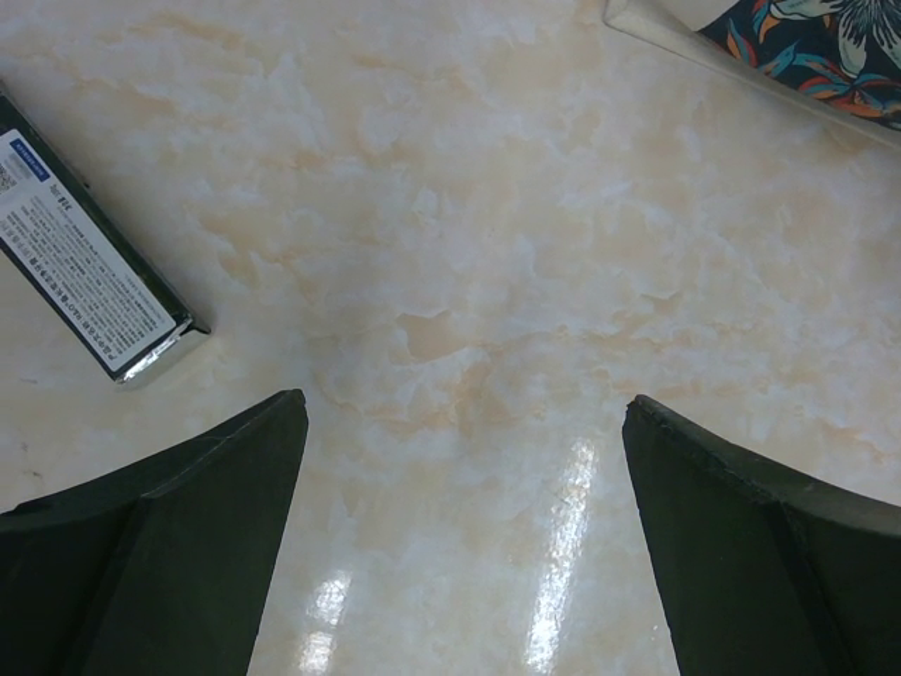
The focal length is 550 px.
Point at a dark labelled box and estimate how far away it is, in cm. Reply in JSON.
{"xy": [85, 261], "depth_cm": 25.4}
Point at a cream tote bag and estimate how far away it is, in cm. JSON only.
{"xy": [803, 57], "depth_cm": 30.6}
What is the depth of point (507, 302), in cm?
32.7
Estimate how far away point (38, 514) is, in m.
0.07
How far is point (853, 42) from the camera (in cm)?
27.6
